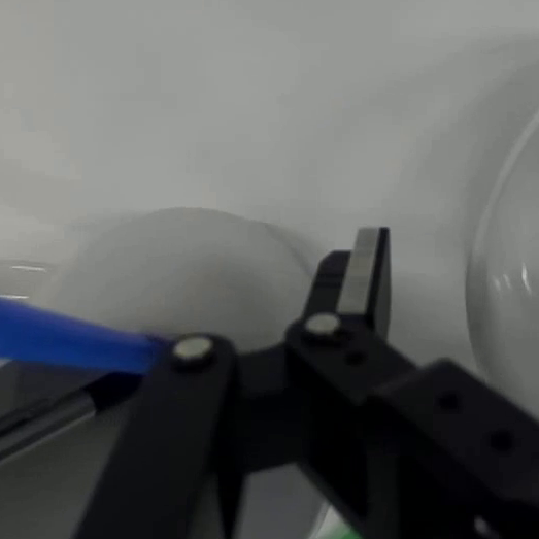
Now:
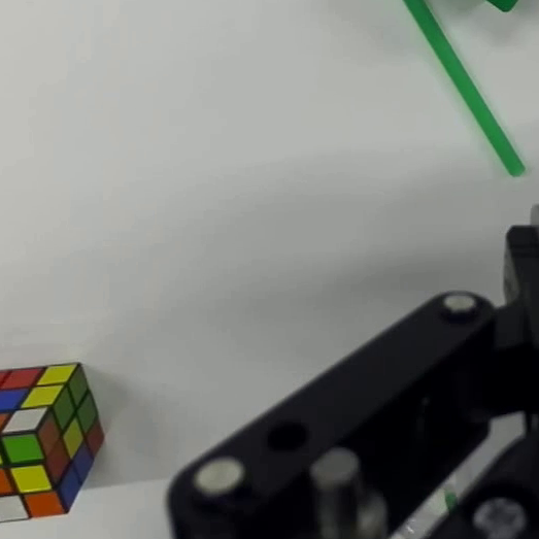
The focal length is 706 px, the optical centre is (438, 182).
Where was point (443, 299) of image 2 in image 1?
on the gripper
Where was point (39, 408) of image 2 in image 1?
out of view
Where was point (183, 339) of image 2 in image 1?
out of view
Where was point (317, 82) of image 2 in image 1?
out of view
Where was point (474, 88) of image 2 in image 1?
out of view
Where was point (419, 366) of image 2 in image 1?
on the gripper
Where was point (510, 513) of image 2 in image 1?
on the gripper
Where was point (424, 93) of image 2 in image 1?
out of view
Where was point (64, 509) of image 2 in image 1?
out of view
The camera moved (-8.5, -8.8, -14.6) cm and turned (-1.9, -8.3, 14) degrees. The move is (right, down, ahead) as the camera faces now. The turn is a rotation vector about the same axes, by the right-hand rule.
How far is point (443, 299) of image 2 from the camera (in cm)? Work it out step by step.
Match in image 1: it moves with the camera, so can't triangulate
Depth by eye ~ 12.3 cm
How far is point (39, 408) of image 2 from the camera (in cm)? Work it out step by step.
Match in image 1: out of view, so can't triangulate
Depth by eye ~ 34.4 cm
